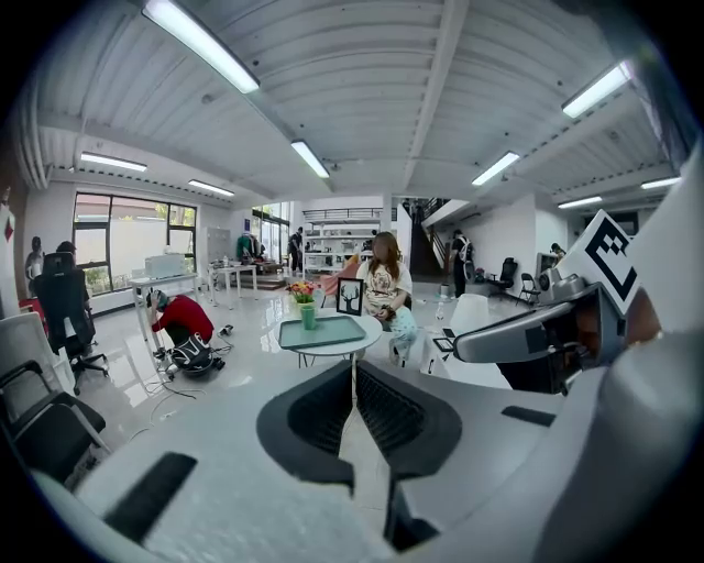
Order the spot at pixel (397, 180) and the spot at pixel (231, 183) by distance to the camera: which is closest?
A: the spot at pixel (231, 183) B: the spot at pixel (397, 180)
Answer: A
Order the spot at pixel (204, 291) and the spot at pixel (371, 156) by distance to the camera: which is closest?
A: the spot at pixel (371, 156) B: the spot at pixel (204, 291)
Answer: A
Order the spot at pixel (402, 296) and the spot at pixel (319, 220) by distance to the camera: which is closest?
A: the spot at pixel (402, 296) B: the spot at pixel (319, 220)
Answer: A
